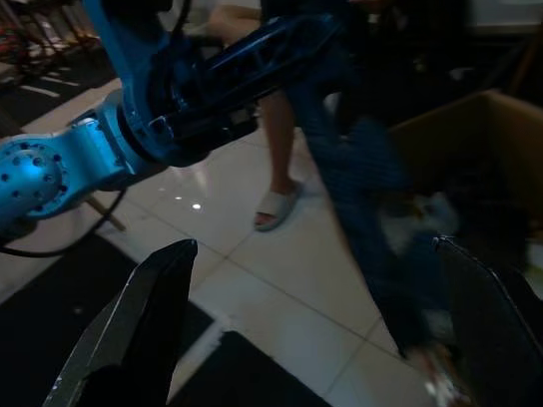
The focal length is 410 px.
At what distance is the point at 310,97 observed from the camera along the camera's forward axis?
0.647 feet

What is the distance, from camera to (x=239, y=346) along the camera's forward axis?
3.416ft

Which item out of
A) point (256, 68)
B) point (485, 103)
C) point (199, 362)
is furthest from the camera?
point (199, 362)

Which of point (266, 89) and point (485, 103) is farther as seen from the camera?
point (485, 103)

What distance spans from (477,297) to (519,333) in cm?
1.5

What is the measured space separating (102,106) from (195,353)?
0.95 m

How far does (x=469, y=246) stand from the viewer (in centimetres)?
9.4

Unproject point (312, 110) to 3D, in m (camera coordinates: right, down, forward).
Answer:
(0.020, -0.046, 0.200)

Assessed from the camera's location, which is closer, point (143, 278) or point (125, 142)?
point (143, 278)

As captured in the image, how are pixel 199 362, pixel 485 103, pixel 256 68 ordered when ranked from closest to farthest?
pixel 256 68 < pixel 485 103 < pixel 199 362

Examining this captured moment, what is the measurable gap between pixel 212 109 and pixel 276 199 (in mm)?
1134

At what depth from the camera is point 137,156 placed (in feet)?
0.76

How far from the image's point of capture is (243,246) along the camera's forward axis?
130.6 cm

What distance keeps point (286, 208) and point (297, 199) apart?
81mm

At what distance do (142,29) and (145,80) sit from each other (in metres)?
0.02

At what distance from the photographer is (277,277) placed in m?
1.19

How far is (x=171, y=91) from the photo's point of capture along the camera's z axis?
200 mm

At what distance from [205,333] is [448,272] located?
3.489 feet

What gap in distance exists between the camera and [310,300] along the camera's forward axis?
1.09 m

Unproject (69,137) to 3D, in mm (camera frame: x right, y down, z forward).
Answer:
(-117, -39, 239)

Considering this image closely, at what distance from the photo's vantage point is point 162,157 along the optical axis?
0.731 feet

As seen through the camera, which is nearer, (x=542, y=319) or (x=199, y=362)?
(x=542, y=319)

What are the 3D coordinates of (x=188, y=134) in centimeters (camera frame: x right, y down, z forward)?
(-4.3, -3.6, 20.8)
